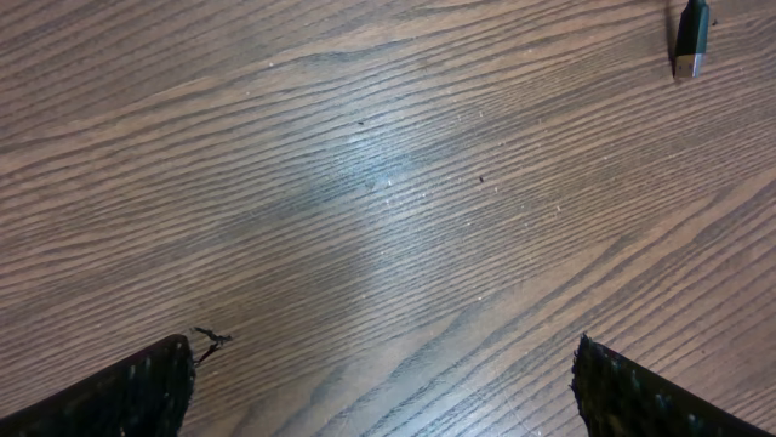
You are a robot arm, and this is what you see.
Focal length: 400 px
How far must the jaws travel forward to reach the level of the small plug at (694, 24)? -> around 7.1 inches
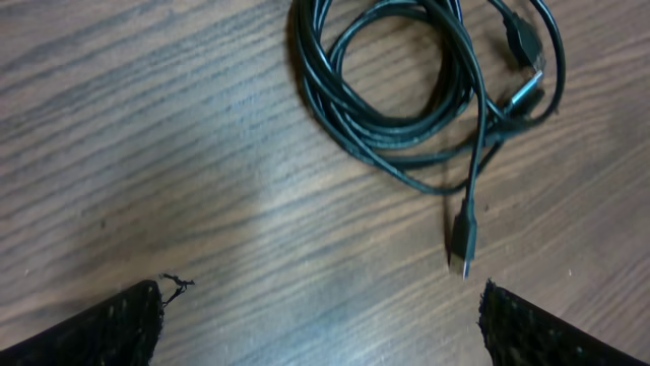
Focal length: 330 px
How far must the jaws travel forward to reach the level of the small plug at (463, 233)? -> around 3.6 inches
